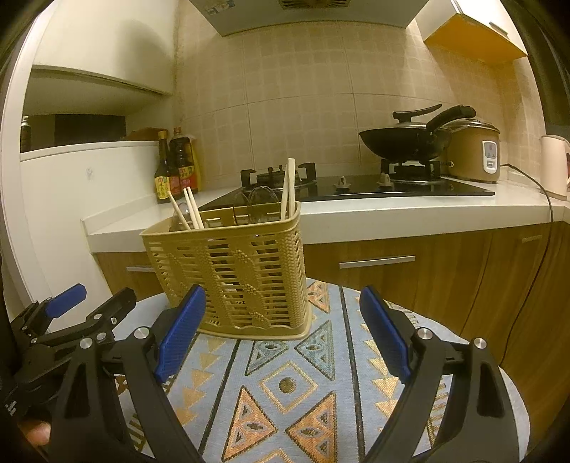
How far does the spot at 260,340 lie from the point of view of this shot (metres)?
0.238
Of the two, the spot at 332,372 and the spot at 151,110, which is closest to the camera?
spot at 332,372
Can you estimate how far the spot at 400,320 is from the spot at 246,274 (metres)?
0.156
